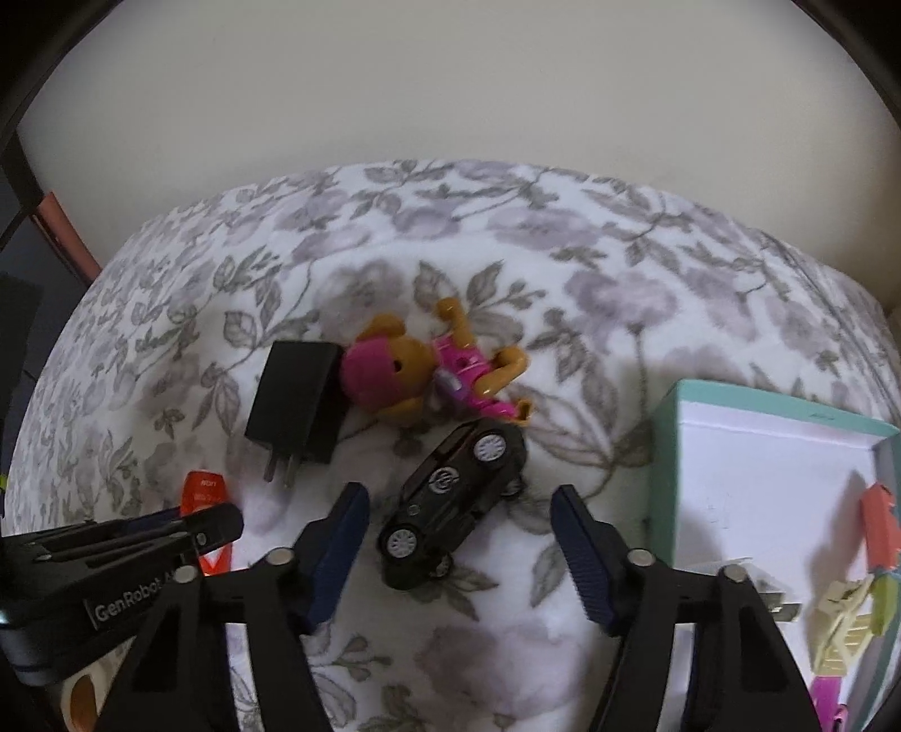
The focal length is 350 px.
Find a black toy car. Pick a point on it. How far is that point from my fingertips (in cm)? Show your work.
Where the fingertips would meet: pixel (459, 492), depth ~ 12.9 cm
Black toy car: pixel (477, 466), depth ~ 11.6 cm
Ahead = object depth - fingertip depth = 11.6 - 12.9 = -1.3 cm
Right of the fingertips ~ 0.6 cm
Down from the fingertips ~ -1.3 cm
Distance = sqrt(ahead**2 + right**2 + down**2) = sqrt((-1.3)**2 + 0.6**2 + (-1.3)**2) = 1.9 cm
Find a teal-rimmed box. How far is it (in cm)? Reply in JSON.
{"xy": [690, 392], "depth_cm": 12.5}
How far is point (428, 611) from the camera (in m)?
0.121
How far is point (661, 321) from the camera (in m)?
0.171
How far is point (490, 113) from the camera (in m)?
0.241
